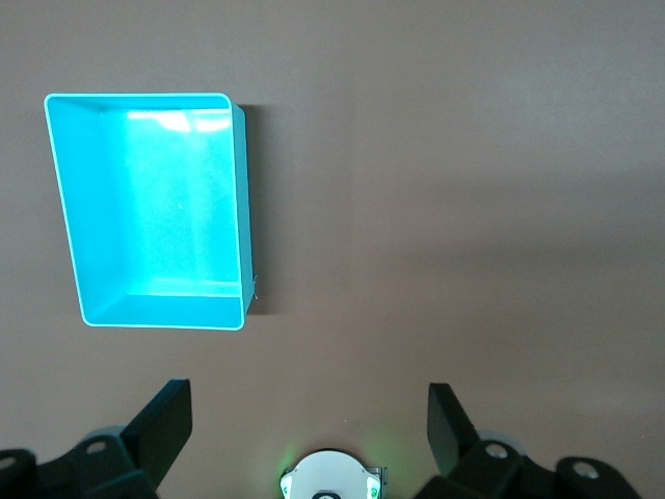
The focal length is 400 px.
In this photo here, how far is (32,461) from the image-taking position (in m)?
0.107

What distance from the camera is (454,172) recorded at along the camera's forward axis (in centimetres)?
60.6

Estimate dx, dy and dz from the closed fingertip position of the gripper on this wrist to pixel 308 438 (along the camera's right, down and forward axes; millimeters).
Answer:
(-41, 278, 578)

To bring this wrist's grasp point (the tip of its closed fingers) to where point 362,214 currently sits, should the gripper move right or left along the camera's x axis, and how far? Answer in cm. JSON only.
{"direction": "right", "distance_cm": 5.1}

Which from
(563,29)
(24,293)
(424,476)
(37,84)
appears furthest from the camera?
(424,476)

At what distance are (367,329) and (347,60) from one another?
16.41 inches

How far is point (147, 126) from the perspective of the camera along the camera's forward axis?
0.605m

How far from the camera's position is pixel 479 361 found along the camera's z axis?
0.689 metres

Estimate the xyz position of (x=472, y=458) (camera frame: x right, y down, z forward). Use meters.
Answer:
(0.036, 0.055, 0.106)

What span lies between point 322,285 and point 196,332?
0.770 ft

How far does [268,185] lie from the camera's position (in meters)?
0.621

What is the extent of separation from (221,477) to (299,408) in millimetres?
224

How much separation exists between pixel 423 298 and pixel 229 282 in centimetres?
32.2

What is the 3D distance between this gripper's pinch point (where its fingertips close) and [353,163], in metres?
0.487

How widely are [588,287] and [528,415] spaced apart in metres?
0.252

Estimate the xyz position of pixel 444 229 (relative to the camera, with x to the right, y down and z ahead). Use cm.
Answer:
(16.9, -3.9, 62.9)

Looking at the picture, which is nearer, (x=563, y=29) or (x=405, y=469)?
(x=563, y=29)

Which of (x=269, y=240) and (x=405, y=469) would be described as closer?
(x=269, y=240)

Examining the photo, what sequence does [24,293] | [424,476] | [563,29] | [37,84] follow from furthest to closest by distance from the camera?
[424,476], [24,293], [37,84], [563,29]

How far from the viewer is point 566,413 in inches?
27.99

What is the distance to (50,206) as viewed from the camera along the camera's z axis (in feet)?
2.100

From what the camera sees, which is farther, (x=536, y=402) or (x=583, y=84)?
(x=536, y=402)

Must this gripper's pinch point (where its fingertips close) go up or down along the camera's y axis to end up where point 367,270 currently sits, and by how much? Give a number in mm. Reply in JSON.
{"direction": "up", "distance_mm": 35}

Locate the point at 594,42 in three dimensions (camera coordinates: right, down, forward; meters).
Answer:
(0.358, -0.293, 0.552)

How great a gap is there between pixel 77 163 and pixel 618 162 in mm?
787

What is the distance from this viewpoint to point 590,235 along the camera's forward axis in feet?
2.048

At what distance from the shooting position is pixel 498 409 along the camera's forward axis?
713mm
